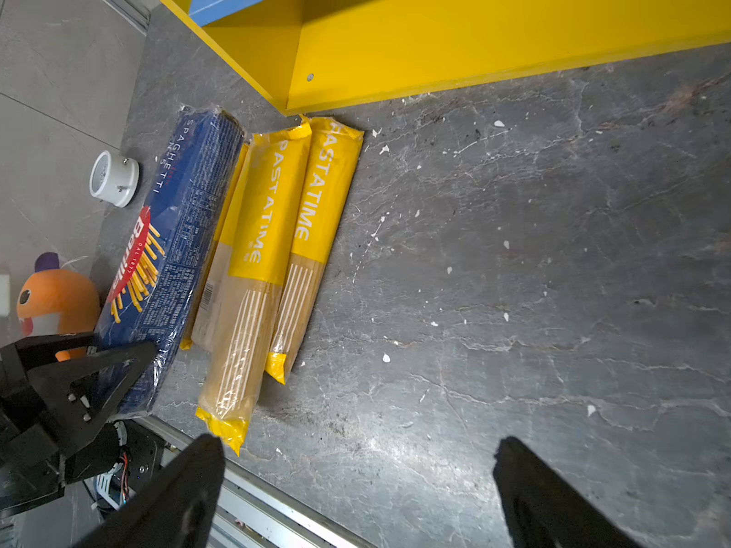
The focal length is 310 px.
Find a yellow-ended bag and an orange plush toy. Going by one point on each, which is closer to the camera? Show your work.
Yellow-ended bag: pixel (336, 141), depth ~ 33.0 cm
Orange plush toy: pixel (59, 305), depth ~ 47.9 cm
Comparison: 33.0 < 47.9
Answer: yellow-ended bag
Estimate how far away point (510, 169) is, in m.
0.266
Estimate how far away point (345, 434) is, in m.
0.299
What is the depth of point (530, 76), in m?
0.270
